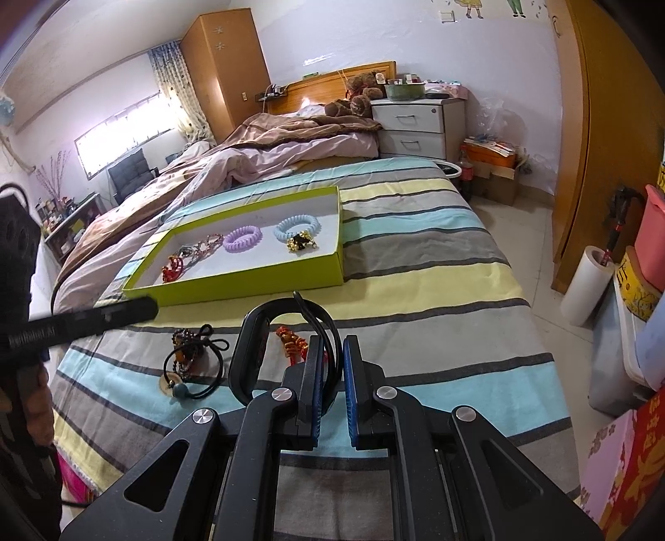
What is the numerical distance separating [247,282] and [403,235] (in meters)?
0.159

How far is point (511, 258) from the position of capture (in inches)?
34.07

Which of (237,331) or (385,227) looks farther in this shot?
(385,227)

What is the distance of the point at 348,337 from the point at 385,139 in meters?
1.351

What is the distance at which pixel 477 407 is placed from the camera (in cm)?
11.8

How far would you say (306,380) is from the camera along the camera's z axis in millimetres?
86

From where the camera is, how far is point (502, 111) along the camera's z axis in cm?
96.3

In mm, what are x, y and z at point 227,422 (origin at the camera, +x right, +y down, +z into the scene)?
(-33, 45, 67)

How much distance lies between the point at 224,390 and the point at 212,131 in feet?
10.037

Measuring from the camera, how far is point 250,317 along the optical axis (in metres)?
0.129

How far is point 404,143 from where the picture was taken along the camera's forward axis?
114.3 centimetres

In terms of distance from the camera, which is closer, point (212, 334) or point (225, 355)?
point (225, 355)

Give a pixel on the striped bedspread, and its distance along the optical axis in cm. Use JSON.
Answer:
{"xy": [416, 258], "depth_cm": 22.4}

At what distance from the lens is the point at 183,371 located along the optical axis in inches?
7.04

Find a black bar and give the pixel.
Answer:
(99, 318)

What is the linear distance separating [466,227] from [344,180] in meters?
0.230

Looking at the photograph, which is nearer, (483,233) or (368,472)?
(368,472)

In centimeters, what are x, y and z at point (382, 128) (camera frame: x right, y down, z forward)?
(27.4, -79.2, 115.6)

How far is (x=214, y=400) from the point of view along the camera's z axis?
0.157 meters

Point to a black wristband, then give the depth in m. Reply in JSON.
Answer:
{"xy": [253, 345], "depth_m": 0.121}
